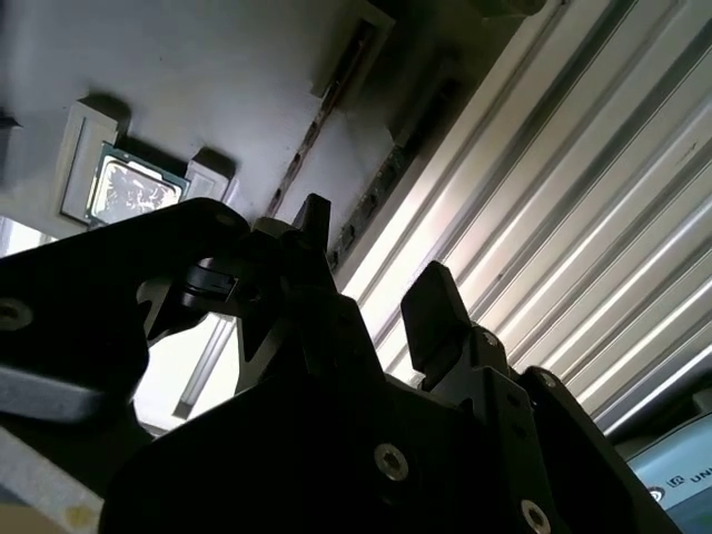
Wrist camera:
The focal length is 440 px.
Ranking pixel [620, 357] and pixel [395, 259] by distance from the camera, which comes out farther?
pixel [620, 357]
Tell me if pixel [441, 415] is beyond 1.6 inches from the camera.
yes
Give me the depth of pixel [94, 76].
roughly 6.8 inches
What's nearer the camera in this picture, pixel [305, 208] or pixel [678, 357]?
pixel [305, 208]
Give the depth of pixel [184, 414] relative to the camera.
roughly 10.9 inches
